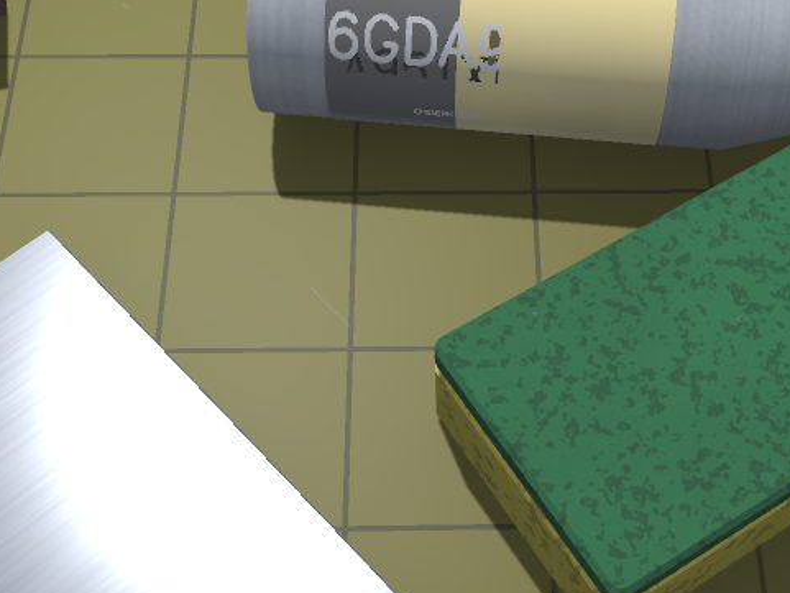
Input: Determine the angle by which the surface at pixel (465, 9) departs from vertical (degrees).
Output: 54
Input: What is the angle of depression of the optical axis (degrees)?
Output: 58
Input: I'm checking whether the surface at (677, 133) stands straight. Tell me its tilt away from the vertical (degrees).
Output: 13
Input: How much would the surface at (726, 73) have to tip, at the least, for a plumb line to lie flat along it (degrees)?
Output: 33
